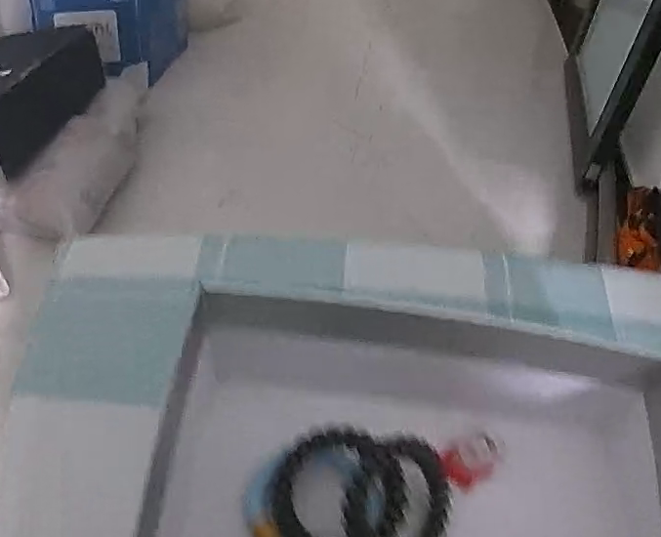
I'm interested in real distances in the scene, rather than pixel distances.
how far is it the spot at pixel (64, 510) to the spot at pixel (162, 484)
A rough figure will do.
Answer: Looks like 7 cm.
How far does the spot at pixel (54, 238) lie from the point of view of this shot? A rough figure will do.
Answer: 88 cm from the camera.
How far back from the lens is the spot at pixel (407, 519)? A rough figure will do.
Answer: It's about 21 cm away.
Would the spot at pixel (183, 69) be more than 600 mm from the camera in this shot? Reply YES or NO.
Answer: YES
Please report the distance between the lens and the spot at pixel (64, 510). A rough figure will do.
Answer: It's about 21 cm away.
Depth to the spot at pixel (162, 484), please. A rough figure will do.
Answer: Its depth is about 17 cm.
